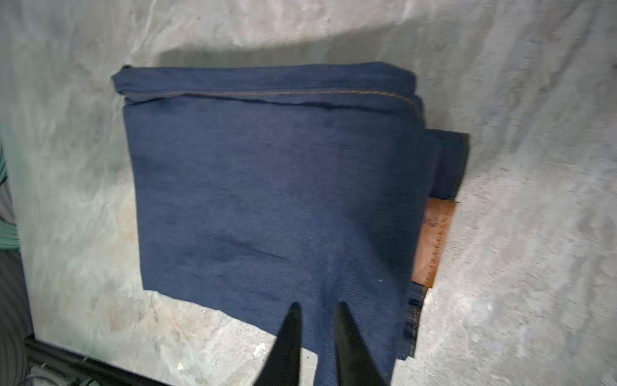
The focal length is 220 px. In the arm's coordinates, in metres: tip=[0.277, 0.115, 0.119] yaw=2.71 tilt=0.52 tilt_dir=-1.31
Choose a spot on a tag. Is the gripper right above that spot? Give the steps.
Tag: pixel (433, 240)
Spot straight below the gripper: (356, 241)
Offset right in the picture ≈ 0.062 m
Offset up in the picture ≈ 0.012 m
Picture right, in the arm's axes = (cos(yaw), sin(yaw)) = (cos(2.71), sin(2.71)) = (-0.908, 0.418)
Picture up, in the arm's axes = (-sin(yaw), cos(yaw)) = (-0.418, -0.908)
Move = offset right · picture right + offset up · picture up = 0.062 · (-0.908, 0.418) + 0.012 · (-0.418, -0.908) = (-0.061, 0.015) m
Goal = tip + move = (0.277, 0.115) + (-0.061, 0.015) = (0.216, 0.130) m
Distance to move = √((-0.061)² + 0.015²) = 0.063 m
Lined up (within 0.02 m)? 0.063 ≥ 0.02, so no
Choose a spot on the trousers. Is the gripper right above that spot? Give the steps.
Trousers: pixel (267, 199)
Spot straight below the gripper: (356, 241)
Offset right in the picture ≈ -0.068 m
Offset up in the picture ≈ 0.038 m
Picture right, in the arm's axes = (cos(yaw), sin(yaw)) = (cos(2.71), sin(2.71)) = (-0.908, 0.418)
Picture up, in the arm's axes = (-sin(yaw), cos(yaw)) = (-0.418, -0.908)
Move = offset right · picture right + offset up · picture up = -0.068 · (-0.908, 0.418) + 0.038 · (-0.418, -0.908) = (0.046, -0.063) m
Goal = tip + move = (0.277, 0.115) + (0.046, -0.063) = (0.323, 0.052) m
Distance to move = √(0.046² + (-0.063)²) = 0.078 m
Lined up (within 0.02 m)? 0.078 ≥ 0.02, so no
